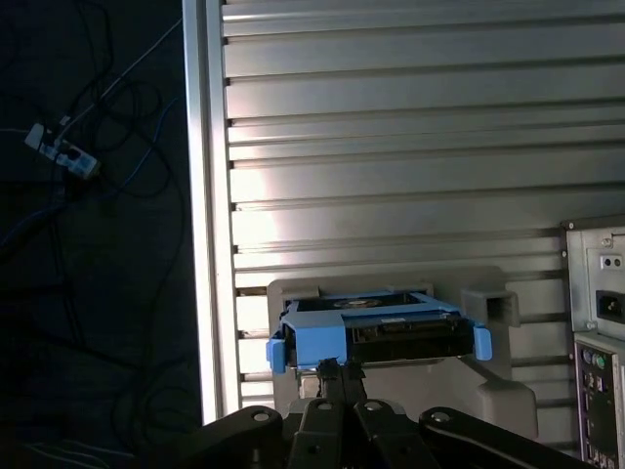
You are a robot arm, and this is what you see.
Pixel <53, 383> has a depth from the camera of 1.17 meters.
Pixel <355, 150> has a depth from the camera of 0.36 meters.
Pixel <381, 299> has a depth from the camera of 0.31 meters.
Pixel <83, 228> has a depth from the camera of 1.18 meters.
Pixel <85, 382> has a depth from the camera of 1.17 meters.
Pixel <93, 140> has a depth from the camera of 1.19 meters.
